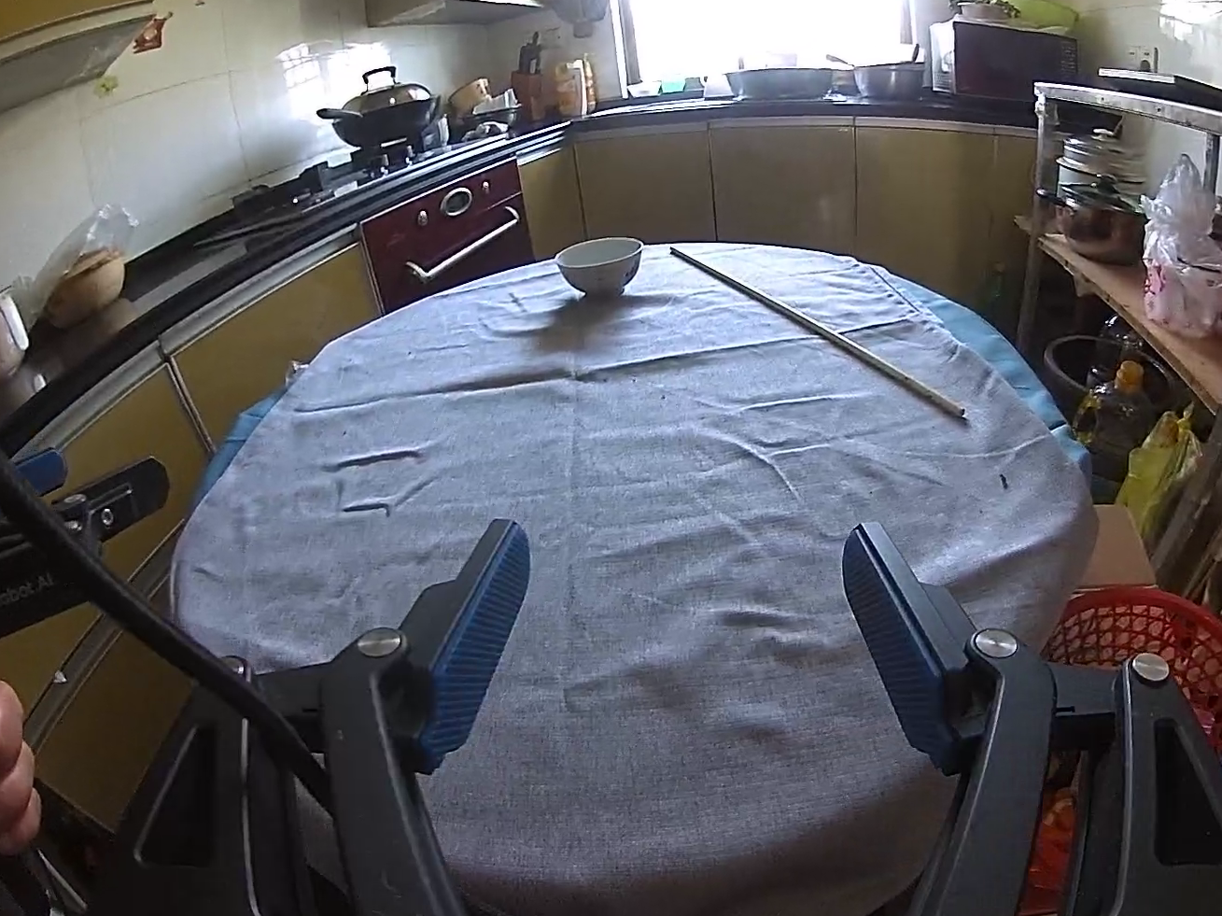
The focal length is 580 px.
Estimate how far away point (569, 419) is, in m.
0.499
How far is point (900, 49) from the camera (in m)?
1.697
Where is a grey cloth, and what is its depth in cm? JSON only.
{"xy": [689, 747], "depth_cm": 23.6}
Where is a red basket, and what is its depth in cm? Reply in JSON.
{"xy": [1103, 625], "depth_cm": 31.6}
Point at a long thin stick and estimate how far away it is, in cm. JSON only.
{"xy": [865, 355], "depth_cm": 54.2}
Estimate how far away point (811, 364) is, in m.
0.543
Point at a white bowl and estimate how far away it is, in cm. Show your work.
Pixel: (596, 267)
Edges: (561, 273), (639, 263)
Size in pixels = sqrt((639 - 561)**2 + (273 - 263)**2) = 79 px
Real size ~ 10.1 cm
Depth = focal length * real size / size in pixels = 580 * 10.1 / 79 = 74.2 cm
